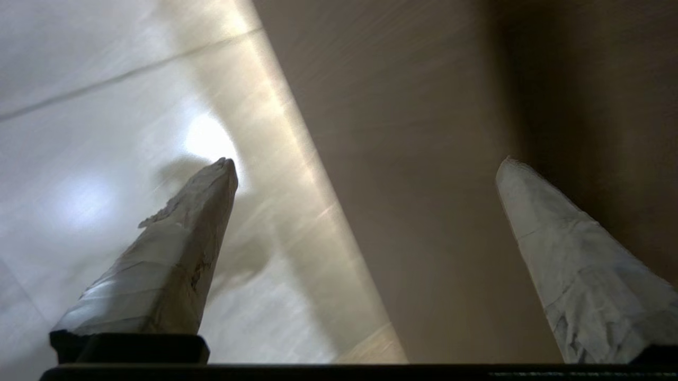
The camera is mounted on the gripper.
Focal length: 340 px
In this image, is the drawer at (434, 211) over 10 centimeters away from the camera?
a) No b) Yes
b)
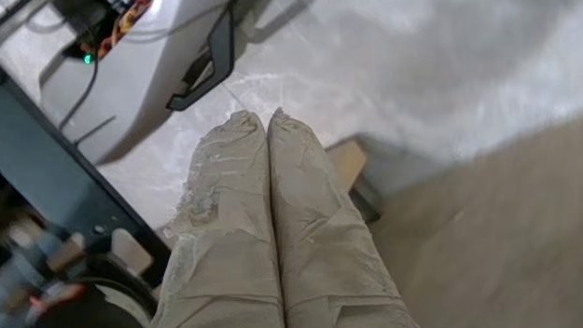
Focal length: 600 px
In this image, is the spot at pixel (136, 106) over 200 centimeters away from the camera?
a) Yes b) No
b)
